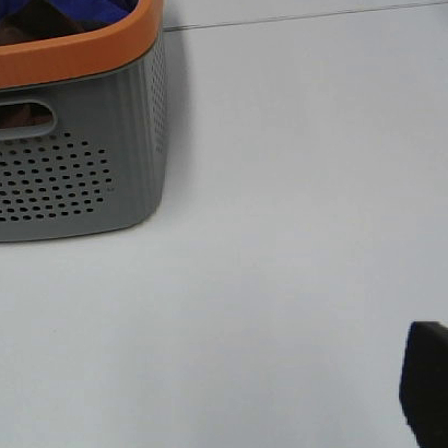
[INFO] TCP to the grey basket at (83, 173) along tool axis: 29.9 centimeters
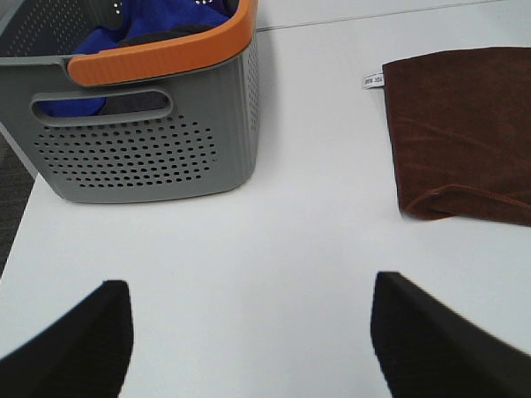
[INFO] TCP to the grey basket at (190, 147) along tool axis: 30.9 centimeters
